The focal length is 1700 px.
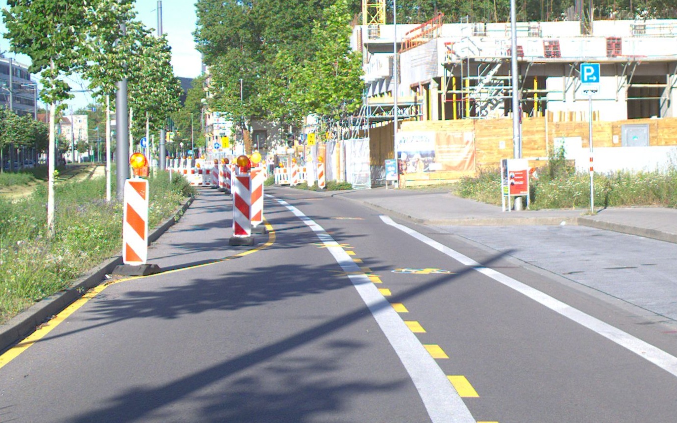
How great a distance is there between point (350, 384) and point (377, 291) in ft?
25.9

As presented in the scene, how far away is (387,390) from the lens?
11018mm

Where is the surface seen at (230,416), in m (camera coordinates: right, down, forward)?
(-0.64, 1.20, 9.99)

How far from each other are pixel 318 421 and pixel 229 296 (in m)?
8.60

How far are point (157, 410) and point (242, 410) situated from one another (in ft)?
1.65

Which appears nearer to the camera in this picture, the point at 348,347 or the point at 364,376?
the point at 364,376

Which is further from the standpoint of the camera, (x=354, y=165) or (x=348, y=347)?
(x=354, y=165)

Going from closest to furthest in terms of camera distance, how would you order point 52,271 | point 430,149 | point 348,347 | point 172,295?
point 348,347
point 52,271
point 172,295
point 430,149

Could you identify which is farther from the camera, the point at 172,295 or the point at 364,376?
the point at 172,295

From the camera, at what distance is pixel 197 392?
35.6 feet

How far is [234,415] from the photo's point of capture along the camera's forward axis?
32.6 feet

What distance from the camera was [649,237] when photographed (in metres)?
29.6

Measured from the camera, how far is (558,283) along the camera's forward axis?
2055cm

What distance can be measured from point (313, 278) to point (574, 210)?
18.9 m

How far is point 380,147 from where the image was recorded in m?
76.7

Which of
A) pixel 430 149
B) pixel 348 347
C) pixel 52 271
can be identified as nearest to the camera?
pixel 348 347

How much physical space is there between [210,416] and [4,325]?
4.60 meters

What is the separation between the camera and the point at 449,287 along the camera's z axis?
785 inches

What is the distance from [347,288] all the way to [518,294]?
1.97 m

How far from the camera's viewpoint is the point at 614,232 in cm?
3180

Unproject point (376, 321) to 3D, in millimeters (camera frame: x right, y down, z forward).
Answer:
(345, 1005, 15598)

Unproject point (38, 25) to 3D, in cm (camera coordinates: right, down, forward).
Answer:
(-487, -302, 2763)

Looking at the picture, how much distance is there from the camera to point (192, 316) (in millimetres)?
15859
